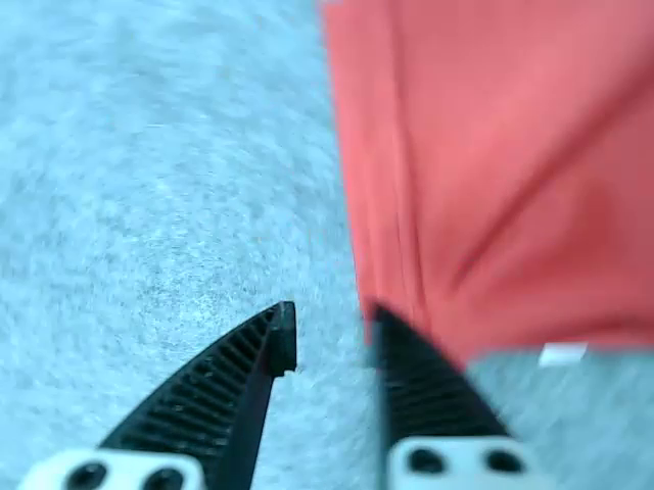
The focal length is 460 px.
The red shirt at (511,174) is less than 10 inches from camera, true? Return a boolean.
True
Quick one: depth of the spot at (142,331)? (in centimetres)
20.6 centimetres.
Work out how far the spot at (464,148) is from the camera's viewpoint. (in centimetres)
16.9 centimetres.
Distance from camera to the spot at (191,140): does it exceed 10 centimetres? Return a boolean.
True
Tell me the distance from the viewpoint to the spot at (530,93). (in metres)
0.163 metres.
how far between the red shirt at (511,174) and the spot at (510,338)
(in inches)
2.3 inches.
